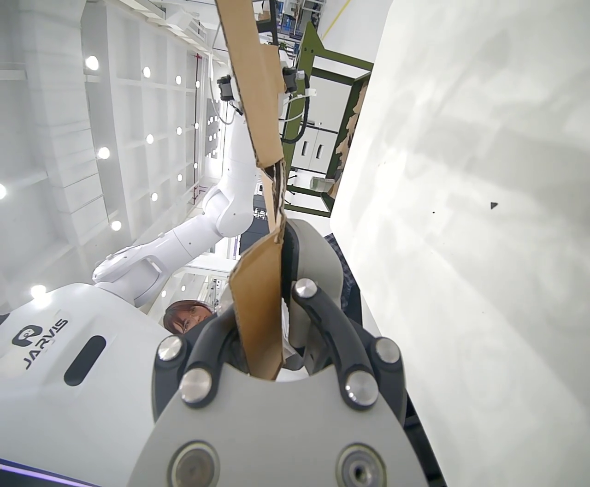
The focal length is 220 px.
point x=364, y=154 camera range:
52.4 cm
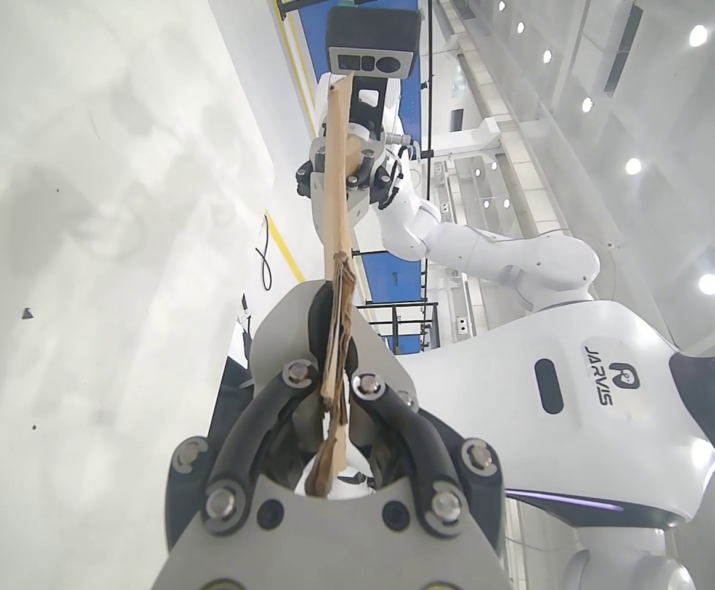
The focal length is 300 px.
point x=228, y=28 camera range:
160.0 cm
